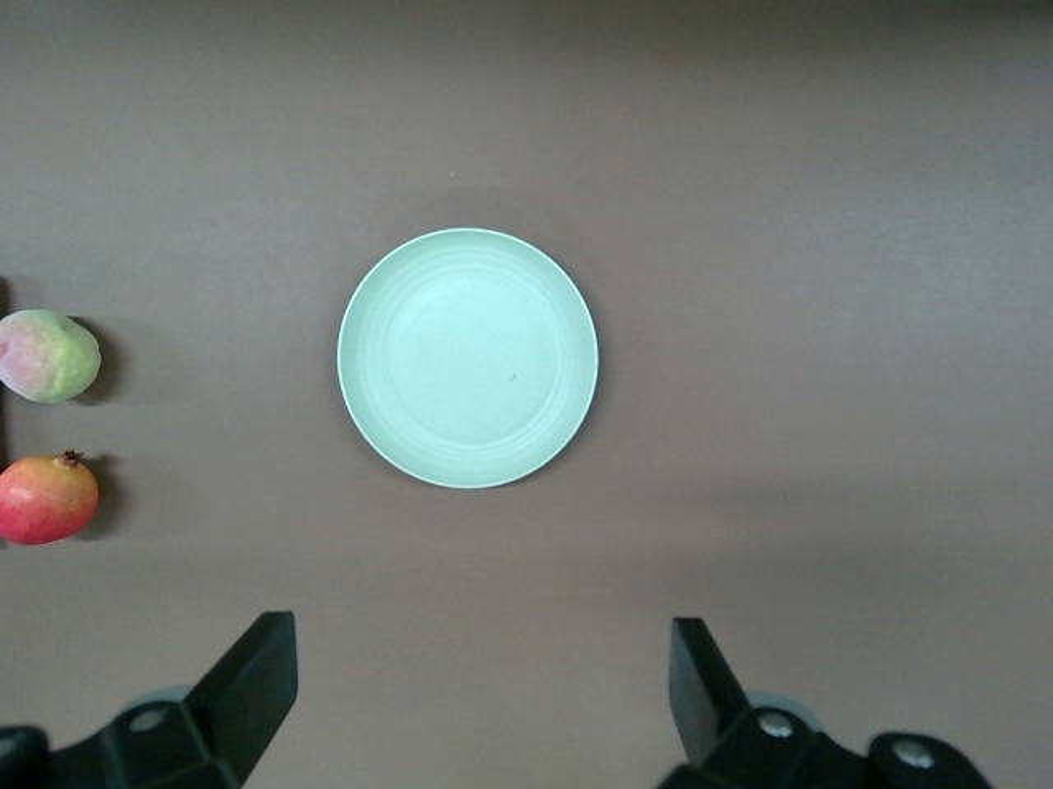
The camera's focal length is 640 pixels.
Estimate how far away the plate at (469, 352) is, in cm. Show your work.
Actual size ≈ 22.6 cm
Edges: (338, 358), (598, 358)
Size in the image = 598 - 338 = 260 px
Distance from the camera = focal length × actual size / size in the image = 640 × 22.6 / 260 = 55.6 cm
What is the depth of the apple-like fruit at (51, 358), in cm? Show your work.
Actual size ≈ 7.6 cm
Edges: (51, 311), (51, 401)
Size in the image = 401 - 311 = 90 px
Distance from the camera = focal length × actual size / size in the image = 640 × 7.6 / 90 = 54.0 cm
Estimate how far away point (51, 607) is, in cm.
58.7
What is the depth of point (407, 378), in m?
0.567
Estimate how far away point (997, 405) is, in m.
0.567
